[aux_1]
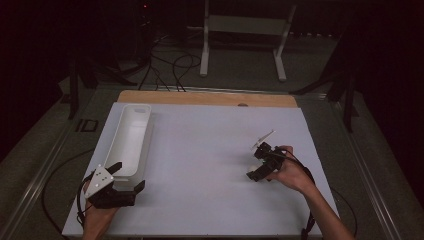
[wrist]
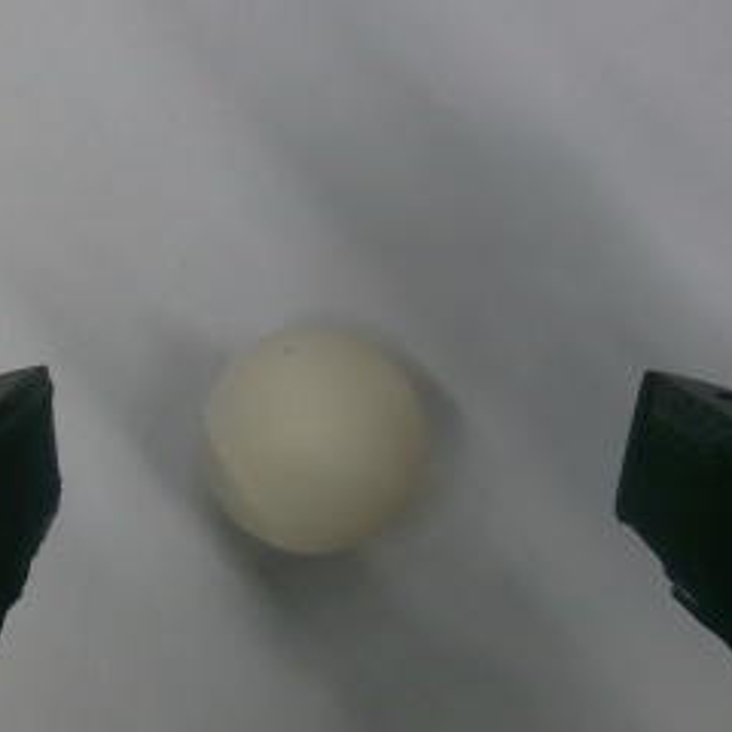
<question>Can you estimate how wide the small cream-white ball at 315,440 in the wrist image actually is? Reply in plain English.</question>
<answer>The small cream-white ball at 315,440 in the wrist image is approximately 38 millimetres in width.</answer>
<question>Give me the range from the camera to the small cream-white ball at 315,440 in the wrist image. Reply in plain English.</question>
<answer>The small cream-white ball at 315,440 in the wrist image sits 105 millimetres from the camera.</answer>
